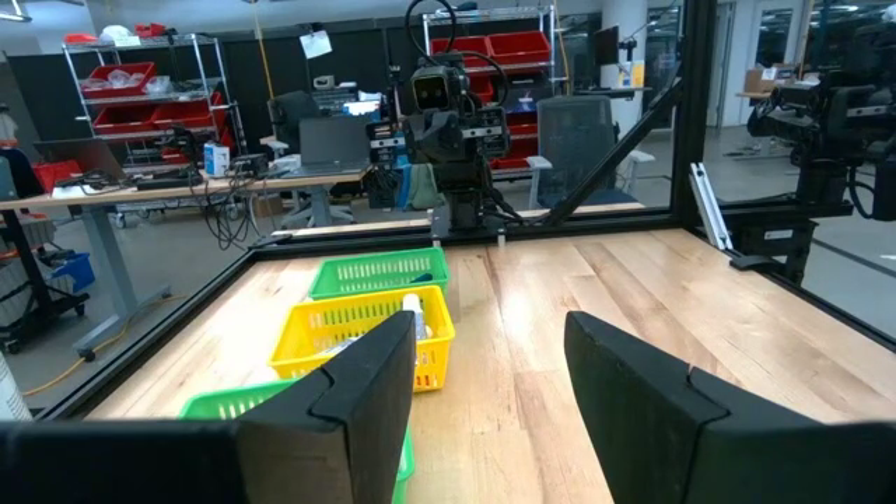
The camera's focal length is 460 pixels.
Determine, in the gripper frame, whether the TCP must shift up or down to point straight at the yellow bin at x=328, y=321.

Down.

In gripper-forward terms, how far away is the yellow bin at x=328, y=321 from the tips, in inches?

~12.4 in.

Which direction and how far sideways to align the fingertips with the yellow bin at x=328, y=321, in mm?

Left by 137 mm.

